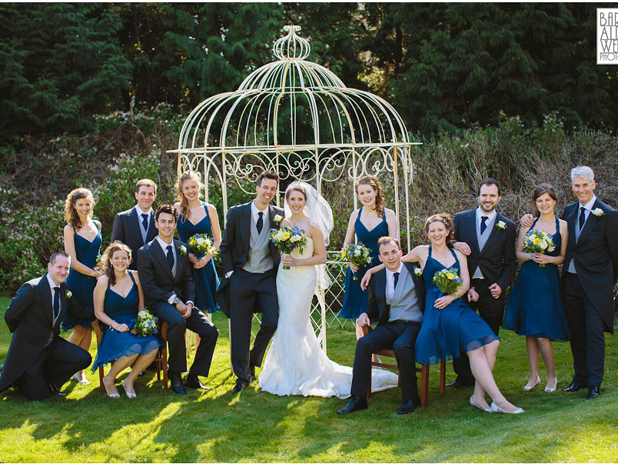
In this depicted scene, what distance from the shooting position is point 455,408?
5.11 meters

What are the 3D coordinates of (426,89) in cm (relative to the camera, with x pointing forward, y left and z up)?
(1344, -259, 312)

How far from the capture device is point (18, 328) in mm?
5533

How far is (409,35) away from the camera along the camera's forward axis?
1581cm

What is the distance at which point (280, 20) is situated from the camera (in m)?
15.1

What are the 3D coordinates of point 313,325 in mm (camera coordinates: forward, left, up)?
(9218, -75, -1398)

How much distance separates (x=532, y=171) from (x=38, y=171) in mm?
10239

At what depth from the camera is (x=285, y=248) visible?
5.65m

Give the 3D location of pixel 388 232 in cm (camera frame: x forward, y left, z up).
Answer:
(612, -79, -1)

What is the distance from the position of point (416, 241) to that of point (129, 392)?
524 cm

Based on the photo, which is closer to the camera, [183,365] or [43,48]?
[183,365]

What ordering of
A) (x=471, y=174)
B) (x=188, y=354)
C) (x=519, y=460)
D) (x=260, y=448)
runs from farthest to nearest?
(x=471, y=174) > (x=188, y=354) > (x=260, y=448) > (x=519, y=460)

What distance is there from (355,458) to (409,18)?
12.3 metres

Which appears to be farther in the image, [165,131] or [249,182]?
[165,131]

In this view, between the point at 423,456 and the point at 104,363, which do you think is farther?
the point at 104,363

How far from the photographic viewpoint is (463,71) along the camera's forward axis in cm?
1325

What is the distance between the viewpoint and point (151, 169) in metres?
11.0

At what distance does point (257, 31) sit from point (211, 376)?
1037 cm

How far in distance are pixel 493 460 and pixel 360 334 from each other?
7.98 feet

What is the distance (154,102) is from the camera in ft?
54.0

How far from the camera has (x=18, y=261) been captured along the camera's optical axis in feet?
35.7

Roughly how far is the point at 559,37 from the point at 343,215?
6940 mm

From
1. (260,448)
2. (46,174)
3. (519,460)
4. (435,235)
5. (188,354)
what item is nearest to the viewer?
(519,460)
